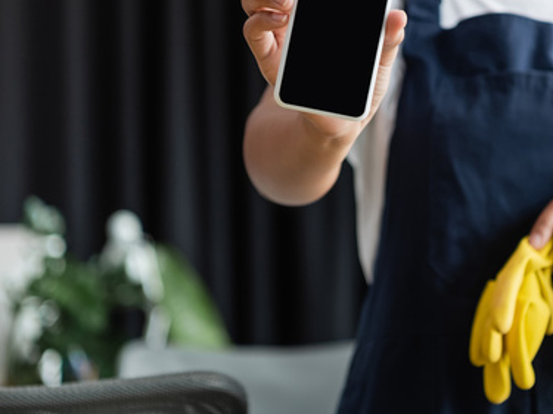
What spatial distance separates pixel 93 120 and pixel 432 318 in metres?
3.52

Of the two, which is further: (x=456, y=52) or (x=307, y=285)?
(x=307, y=285)

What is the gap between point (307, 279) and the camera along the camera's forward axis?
4070 millimetres

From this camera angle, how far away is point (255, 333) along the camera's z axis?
4.11 meters

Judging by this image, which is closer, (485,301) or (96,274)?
(485,301)

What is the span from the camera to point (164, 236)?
4.16m

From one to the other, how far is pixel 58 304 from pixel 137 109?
1838mm

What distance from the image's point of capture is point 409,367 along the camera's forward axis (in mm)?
868

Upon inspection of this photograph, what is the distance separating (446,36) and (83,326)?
172 cm

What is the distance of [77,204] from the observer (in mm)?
4223

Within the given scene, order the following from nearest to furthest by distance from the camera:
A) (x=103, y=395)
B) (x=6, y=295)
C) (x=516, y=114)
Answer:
(x=103, y=395) < (x=516, y=114) < (x=6, y=295)

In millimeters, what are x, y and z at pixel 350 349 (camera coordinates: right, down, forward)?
(129, 250, 1823)

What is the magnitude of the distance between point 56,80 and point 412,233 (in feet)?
11.8

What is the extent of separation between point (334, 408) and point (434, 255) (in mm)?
963

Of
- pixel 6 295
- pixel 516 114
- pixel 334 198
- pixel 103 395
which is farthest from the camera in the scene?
pixel 334 198

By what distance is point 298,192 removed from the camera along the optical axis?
2.76ft

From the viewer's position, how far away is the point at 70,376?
2058 mm

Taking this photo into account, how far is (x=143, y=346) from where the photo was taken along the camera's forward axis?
1.78 metres

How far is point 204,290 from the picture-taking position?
13.4ft

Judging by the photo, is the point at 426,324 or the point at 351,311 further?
the point at 351,311

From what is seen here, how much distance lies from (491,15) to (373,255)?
0.79 ft

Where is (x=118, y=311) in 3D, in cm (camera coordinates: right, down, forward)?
(-62, 42, 422)

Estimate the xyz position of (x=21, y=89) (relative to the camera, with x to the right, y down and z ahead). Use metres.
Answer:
(-1.03, -0.48, 4.28)
